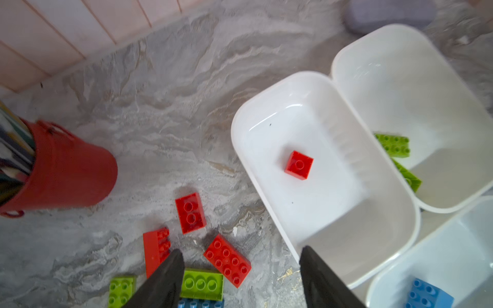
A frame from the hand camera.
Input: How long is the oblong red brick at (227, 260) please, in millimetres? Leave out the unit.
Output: 64
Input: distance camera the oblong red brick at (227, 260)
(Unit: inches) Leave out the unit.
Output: 9.5
